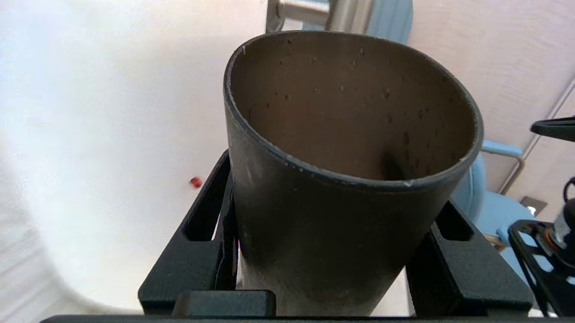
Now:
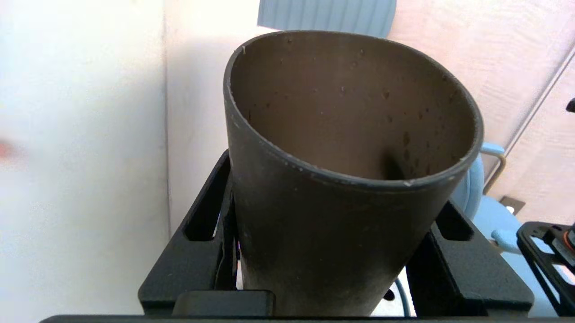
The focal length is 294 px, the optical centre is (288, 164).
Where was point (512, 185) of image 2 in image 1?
[533, 186]
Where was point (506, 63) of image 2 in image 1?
[522, 69]
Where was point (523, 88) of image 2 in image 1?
[541, 92]
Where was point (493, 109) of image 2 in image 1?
[510, 112]
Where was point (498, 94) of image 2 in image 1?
[515, 98]
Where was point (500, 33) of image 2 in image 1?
[516, 40]
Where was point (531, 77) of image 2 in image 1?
[549, 81]
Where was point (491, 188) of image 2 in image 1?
[510, 188]
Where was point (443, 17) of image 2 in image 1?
[459, 27]
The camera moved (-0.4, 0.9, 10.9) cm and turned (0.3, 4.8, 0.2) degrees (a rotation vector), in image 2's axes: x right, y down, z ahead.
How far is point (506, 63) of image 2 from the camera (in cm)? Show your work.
In image 1: (522, 69)
Lens distortion: small
With the camera's turn undone = (522, 69) rotated by (-0.3, -4.8, -0.2) degrees = (484, 76)
Parallax in x = 484 - 506 = -22 px
Pixels from centre = 484 - 288 = 196 px
Depth = (focal length * move right - pixels from centre * move ahead) / parallax = (294 * (-0.4) - 196 * 10.9) / (-22) = (-117.6 - 2136.4) / (-22) = -2254 / (-22) = 102.5 cm
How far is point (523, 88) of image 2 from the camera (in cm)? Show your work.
In image 1: (541, 92)
Lens distortion: small
With the camera's turn undone = (541, 92) rotated by (-0.3, -4.8, -0.2) degrees = (500, 97)
Parallax in x = 500 - 523 = -23 px
Pixels from centre = 500 - 288 = 212 px
Depth = (focal length * move right - pixels from centre * move ahead) / parallax = (294 * (-0.4) - 212 * 10.9) / (-23) = (-117.6 - 2310.8) / (-23) = -2428.4 / (-23) = 105.6 cm
